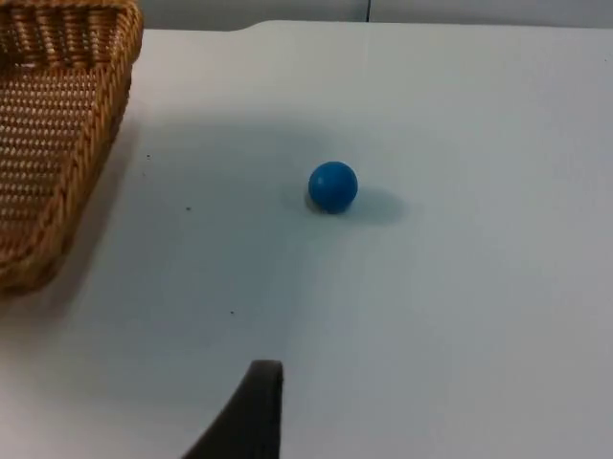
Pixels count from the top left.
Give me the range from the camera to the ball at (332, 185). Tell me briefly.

The z-distance from the camera to the ball at (332, 185) is 500 millimetres.

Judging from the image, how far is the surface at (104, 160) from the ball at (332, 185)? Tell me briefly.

From the surface at (104, 160) to the ball at (332, 185) it is 192 millimetres.

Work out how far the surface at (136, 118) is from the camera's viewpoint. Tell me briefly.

The surface at (136, 118) sits 611 millimetres from the camera.

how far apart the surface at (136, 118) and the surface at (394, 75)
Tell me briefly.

The surface at (136, 118) and the surface at (394, 75) are 291 millimetres apart.

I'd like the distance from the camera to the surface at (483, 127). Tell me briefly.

The distance from the camera to the surface at (483, 127) is 613 millimetres.

